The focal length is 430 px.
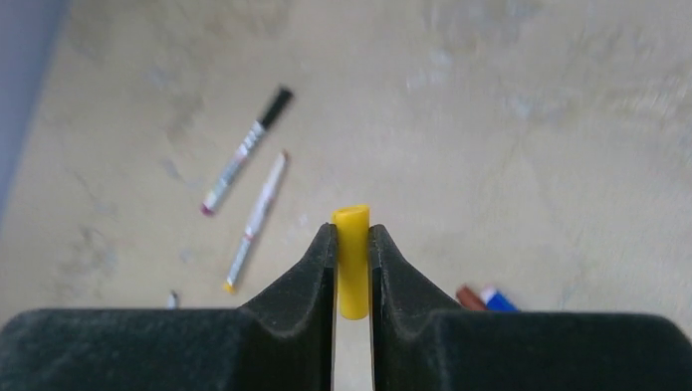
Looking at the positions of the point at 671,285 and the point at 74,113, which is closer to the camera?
the point at 671,285

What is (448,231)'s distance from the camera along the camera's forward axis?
1.024 ft

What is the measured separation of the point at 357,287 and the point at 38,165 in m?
0.592

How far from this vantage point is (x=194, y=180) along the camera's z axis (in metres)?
0.433

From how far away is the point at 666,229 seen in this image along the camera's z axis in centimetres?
25.3

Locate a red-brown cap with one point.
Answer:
[468, 296]

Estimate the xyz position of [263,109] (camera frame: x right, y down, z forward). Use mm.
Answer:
(-78, -81, 408)

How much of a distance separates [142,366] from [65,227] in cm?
57.9

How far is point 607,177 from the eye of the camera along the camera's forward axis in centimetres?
27.1

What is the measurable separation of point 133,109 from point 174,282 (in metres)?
0.210

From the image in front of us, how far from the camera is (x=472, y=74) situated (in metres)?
0.323

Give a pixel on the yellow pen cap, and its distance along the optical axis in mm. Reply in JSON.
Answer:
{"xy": [351, 243], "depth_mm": 134}

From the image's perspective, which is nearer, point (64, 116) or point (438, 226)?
point (438, 226)

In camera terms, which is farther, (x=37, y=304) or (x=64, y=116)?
(x=64, y=116)

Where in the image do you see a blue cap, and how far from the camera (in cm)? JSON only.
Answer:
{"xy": [497, 297], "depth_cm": 28.1}

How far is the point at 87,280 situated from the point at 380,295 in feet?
1.635

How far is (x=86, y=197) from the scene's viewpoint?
50.6 cm

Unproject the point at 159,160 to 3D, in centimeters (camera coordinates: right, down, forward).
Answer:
(-19.8, -3.7, 46.1)

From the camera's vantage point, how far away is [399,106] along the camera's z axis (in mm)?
346

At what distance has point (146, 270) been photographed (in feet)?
1.450
